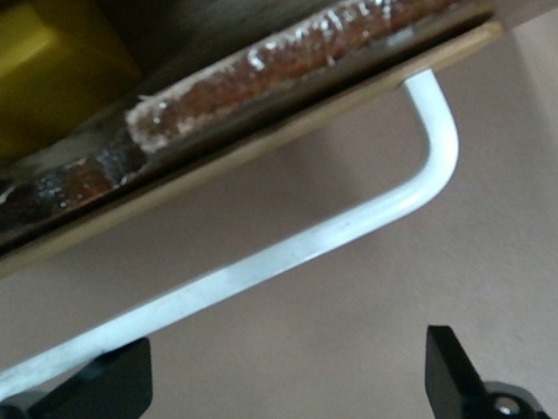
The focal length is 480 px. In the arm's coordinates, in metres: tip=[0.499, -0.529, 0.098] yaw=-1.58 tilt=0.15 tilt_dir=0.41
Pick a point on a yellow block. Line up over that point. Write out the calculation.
Yellow block: at (4, 91)
Going straight down, the gripper lands at: (309, 288)
Offset right in the picture: about -0.056 m
Offset up in the picture: about 0.079 m
Picture right, in the arm's axes = (cos(yaw), sin(yaw)) = (cos(-1.58), sin(-1.58)) = (-0.009, -1.000)
Picture up, in the arm's axes = (-sin(yaw), cos(yaw)) = (1.000, -0.009)
Move = offset right * picture right + offset up * picture up = -0.056 * (-0.009, -1.000) + 0.079 * (1.000, -0.009) = (0.080, 0.055) m
New position = tip + move = (0.499, -0.529) + (0.080, 0.055) = (0.579, -0.474) m
Length of the move = sqrt(0.080^2 + 0.055^2) = 0.097 m
Already lined up (within 0.02 m)? 0.097 >= 0.02, so no
